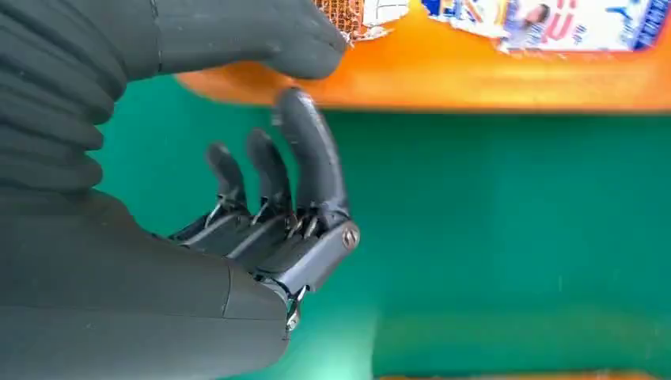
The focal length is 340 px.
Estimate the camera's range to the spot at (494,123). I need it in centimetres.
19.7 centimetres

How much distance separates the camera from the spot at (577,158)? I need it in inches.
7.9 inches

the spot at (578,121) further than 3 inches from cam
Yes

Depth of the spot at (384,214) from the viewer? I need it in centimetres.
23.3 centimetres

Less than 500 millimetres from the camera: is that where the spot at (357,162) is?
Yes

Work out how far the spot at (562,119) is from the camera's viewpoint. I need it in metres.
0.192 metres

